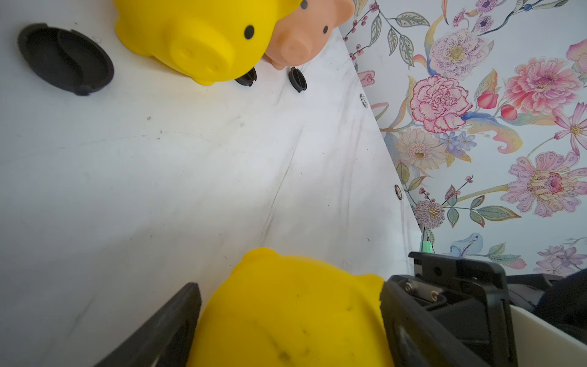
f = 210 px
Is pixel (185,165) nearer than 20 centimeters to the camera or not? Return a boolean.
true

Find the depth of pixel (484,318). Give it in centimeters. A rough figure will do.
That's 12 centimeters.

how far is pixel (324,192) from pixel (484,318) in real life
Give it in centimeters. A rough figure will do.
Somewhere around 18 centimeters.

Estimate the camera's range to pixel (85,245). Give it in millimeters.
100 millimeters from the camera.

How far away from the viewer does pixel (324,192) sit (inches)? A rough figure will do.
Pixel (324,192) sits about 11 inches away.

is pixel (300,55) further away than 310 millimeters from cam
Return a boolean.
false

